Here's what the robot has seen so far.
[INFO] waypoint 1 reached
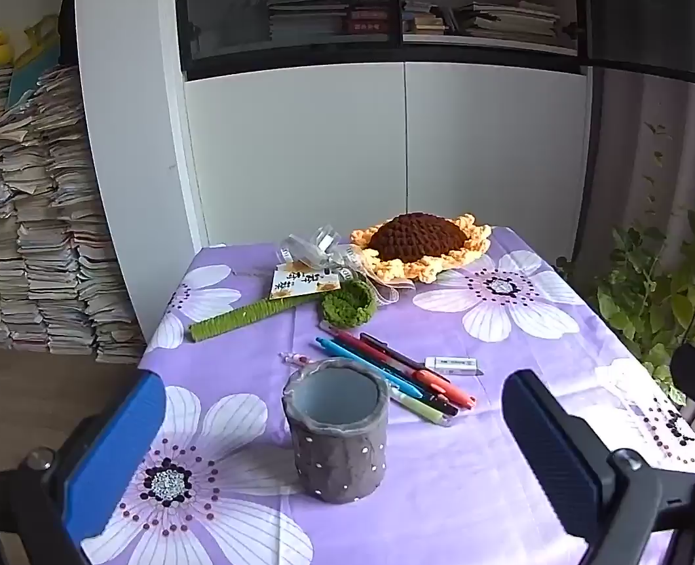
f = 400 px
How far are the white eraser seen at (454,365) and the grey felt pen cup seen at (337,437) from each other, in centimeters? 21.0 centimetres
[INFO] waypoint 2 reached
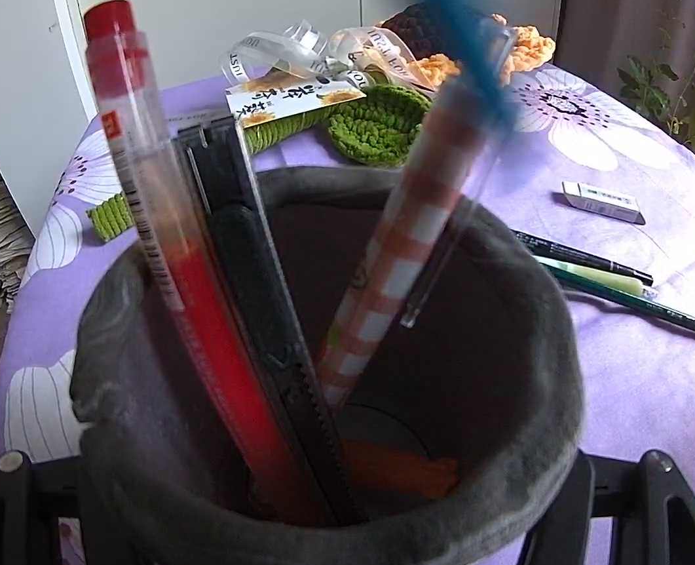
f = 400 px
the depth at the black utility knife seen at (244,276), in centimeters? 6.1 centimetres
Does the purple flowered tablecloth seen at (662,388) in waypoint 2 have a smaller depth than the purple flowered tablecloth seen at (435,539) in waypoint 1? Yes
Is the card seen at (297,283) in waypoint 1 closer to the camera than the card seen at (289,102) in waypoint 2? No
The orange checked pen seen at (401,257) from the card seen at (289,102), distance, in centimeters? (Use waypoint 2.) 23.8 centimetres
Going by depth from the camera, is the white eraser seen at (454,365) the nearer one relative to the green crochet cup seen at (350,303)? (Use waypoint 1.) Yes
